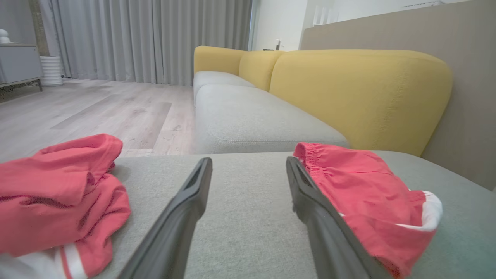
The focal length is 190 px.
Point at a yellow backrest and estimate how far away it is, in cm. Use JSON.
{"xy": [376, 92], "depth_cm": 66.8}
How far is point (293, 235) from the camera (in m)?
0.219
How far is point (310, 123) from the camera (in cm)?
76.3
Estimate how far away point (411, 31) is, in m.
0.827
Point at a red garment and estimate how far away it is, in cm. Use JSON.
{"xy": [391, 214], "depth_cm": 19.8}
